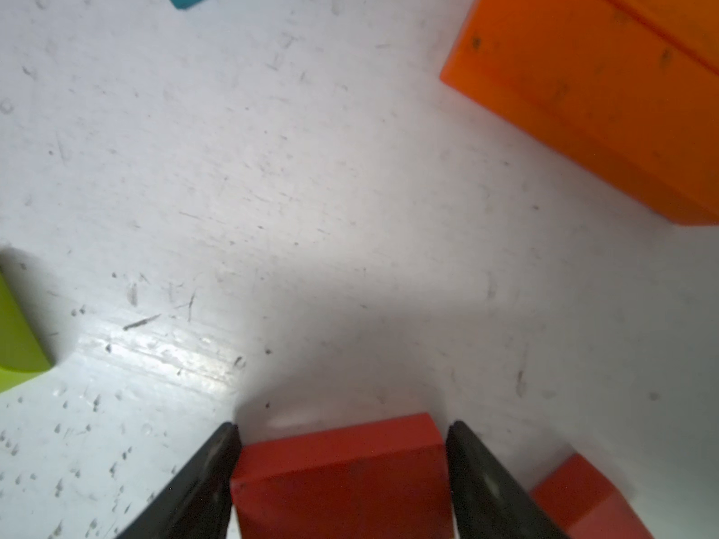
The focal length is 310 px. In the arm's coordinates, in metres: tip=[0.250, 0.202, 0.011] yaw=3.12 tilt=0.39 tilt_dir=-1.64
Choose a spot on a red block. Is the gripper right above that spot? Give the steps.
Red block: at (341, 476)
Spot straight below the gripper: (346, 439)
Offset right in the image ≈ -0.002 m
Offset up in the image ≈ -0.001 m
Image right, in the arm's axes = (cos(yaw), sin(yaw)) = (cos(3.12), sin(3.12)) = (-1.000, 0.022)
Image up, in the arm's axes = (-sin(yaw), cos(yaw)) = (-0.022, -1.000)
Move = offset right × image right + offset up × image up = -0.002 × (-1.000, 0.022) + (-0.001) × (-0.022, -1.000) = (0.002, 0.001) m
Goal = tip + move = (0.250, 0.202) + (0.002, 0.001) = (0.252, 0.203) m
Distance to move = √(0.002² + 0.001²) = 0.002 m
Lined up (within 0.02 m)? 0.002 < 0.02, so yes
